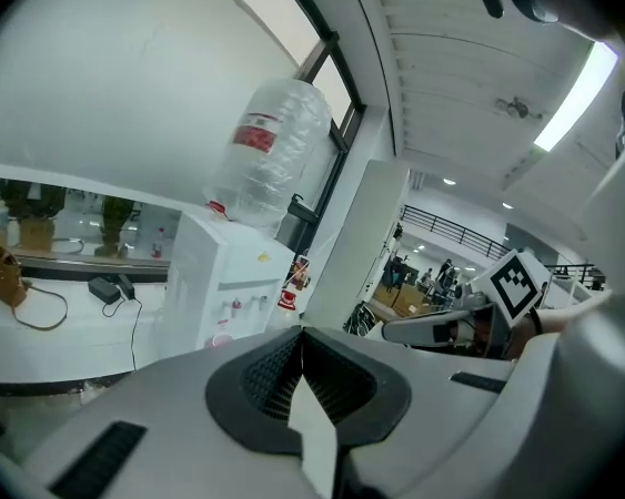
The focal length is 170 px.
| deeper of pixel x=218, y=167 and pixel x=424, y=181 | Pixel x=424, y=181 |
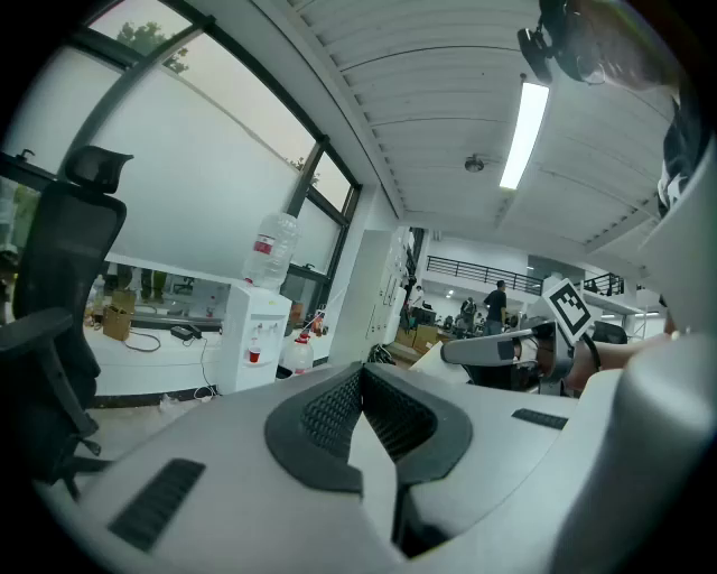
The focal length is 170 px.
| deeper of pixel x=205, y=311 and pixel x=473, y=184 | Pixel x=473, y=184 |
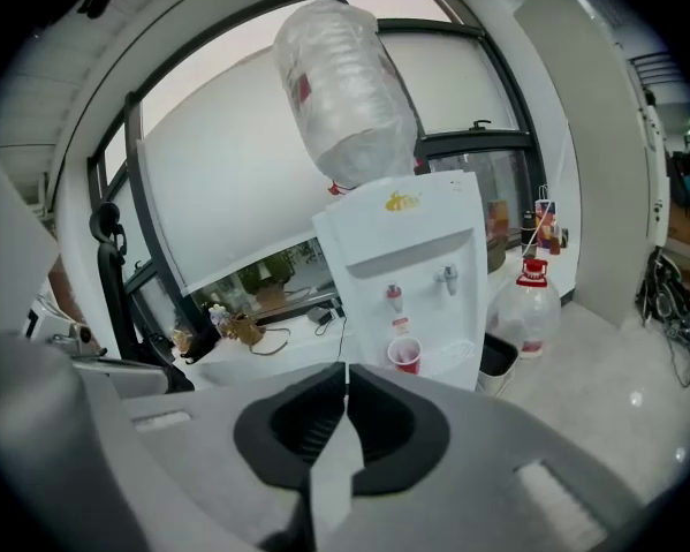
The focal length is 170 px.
| deeper of pixel x=262, y=169 and pixel x=218, y=255 | Pixel x=218, y=255 |
